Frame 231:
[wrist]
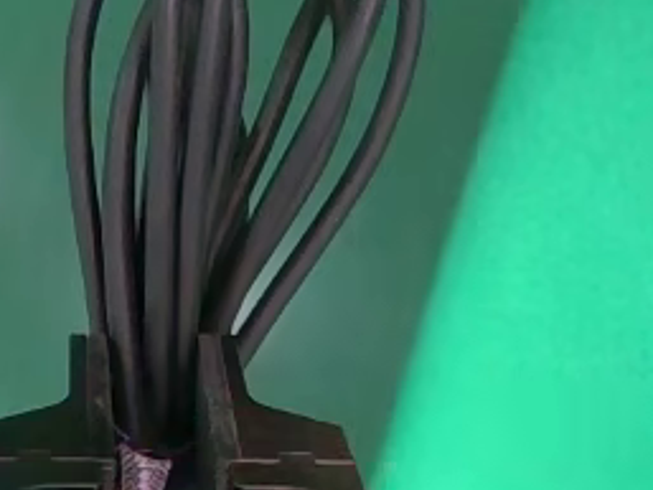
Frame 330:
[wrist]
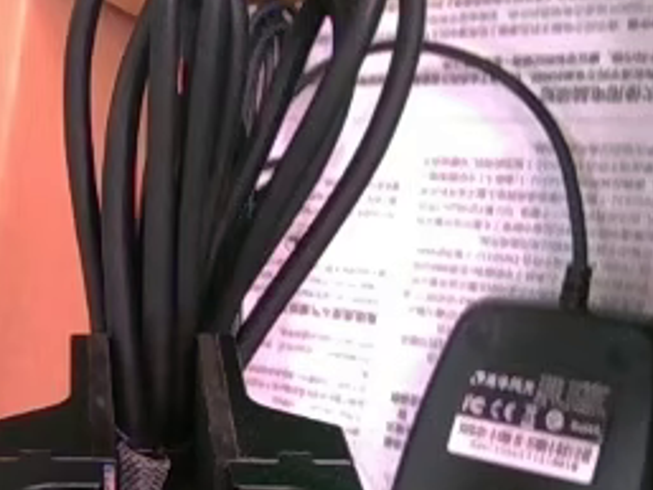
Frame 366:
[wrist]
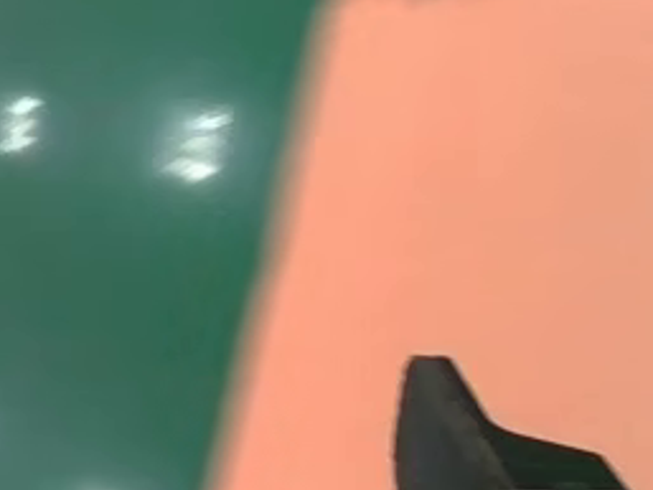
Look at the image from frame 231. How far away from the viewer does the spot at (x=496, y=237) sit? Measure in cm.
44.1 cm.

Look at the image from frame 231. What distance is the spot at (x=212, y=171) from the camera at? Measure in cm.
16.3 cm.

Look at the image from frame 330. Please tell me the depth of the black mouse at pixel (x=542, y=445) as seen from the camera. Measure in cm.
23.1 cm.

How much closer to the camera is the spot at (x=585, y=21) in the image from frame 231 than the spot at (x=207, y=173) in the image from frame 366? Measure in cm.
12.8 cm.

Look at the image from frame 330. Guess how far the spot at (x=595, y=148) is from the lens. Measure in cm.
26.8 cm.

